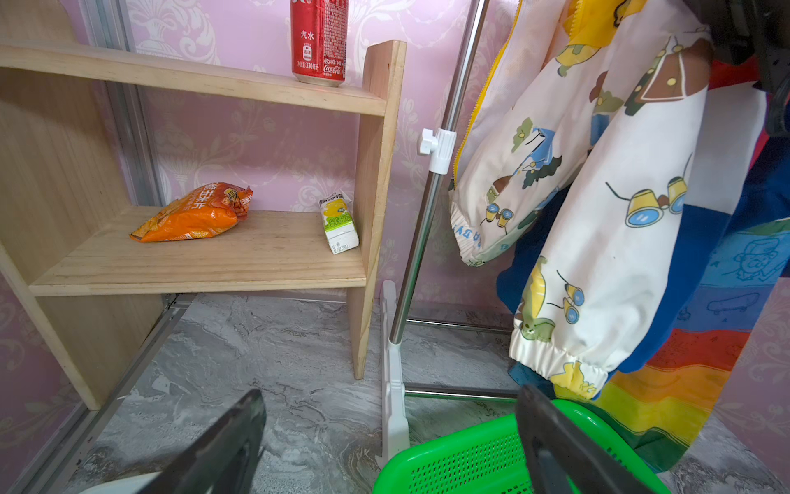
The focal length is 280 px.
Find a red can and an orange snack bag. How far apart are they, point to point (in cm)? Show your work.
Red can: at (319, 17), depth ~ 30.1 cm
Orange snack bag: at (212, 208), depth ~ 38.7 cm
Difference across the image ~ 25.2 cm
Depth difference = 38.7 - 30.1 = 8.6 cm
Straight-line distance = sqrt(difference across the image**2 + depth difference**2) = sqrt(25.2**2 + 8.6**2) = 26.6 cm
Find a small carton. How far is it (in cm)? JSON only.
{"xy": [338, 223], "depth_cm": 41.4}
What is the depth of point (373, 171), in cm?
35.2
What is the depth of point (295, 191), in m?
0.56
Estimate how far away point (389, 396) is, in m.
0.45
